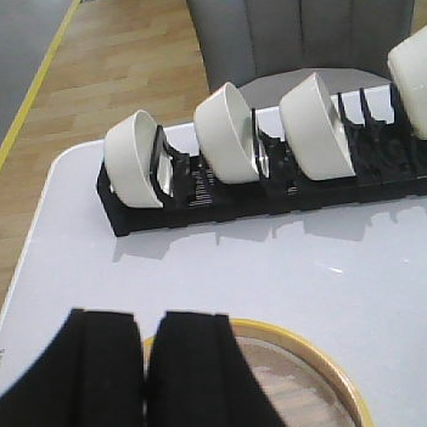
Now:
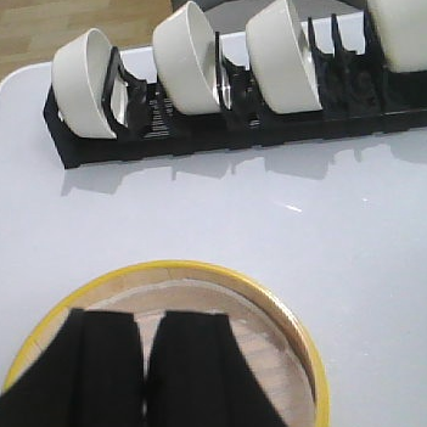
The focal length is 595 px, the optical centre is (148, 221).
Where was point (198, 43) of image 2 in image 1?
[236, 119]
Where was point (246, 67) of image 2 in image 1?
[281, 139]
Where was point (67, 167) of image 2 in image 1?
[118, 235]
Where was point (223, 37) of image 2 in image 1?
[258, 111]
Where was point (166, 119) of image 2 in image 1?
[208, 189]
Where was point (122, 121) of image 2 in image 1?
[167, 191]
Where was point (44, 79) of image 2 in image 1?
[94, 156]
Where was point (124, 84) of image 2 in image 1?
[169, 158]
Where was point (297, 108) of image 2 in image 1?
[332, 175]
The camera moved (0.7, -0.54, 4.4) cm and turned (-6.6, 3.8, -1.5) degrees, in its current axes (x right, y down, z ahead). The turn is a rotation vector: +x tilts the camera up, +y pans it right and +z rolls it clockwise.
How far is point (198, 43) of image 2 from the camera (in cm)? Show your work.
In image 1: (236, 119)
Lens distortion: small
Corrected for the turn = (236, 119) rotated by (6.6, -3.8, 1.5) degrees = (201, 50)
Parallax in y = 50 - 43 = 7 px, too small to triangulate
Estimated depth: about 61.3 cm
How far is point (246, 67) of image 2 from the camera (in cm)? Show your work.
In image 1: (281, 139)
Lens distortion: small
Corrected for the turn = (281, 139) rotated by (6.6, -3.8, 1.5) degrees = (246, 72)
Parallax in y = 72 - 67 = 5 px, too small to triangulate
Estimated depth: about 71.6 cm
